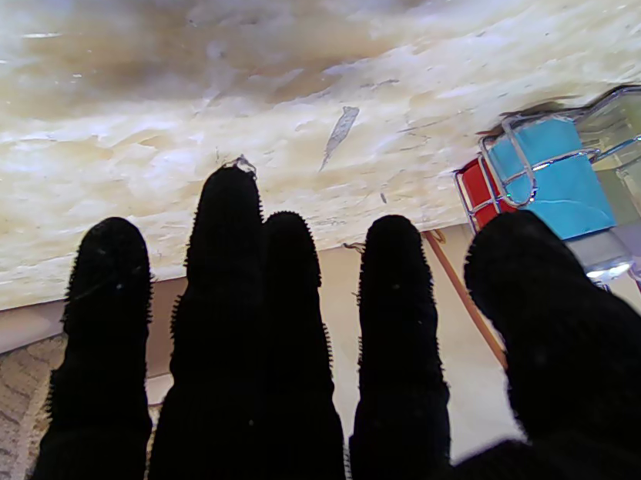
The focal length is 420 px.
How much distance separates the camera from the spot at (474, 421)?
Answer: about 445 millimeters
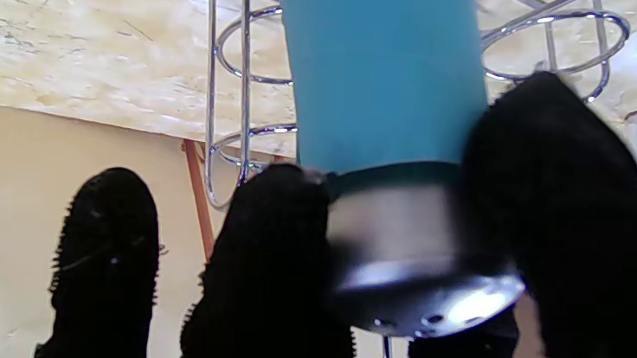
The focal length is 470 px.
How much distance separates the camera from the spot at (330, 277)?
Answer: about 92 millimeters
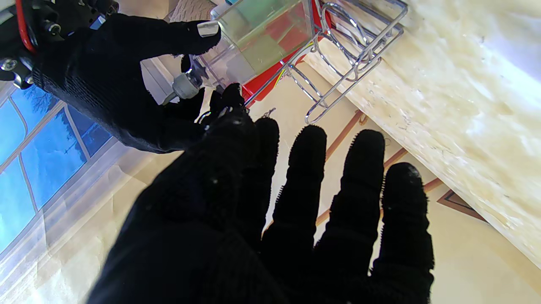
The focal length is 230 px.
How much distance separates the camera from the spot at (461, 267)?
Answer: about 334 millimeters
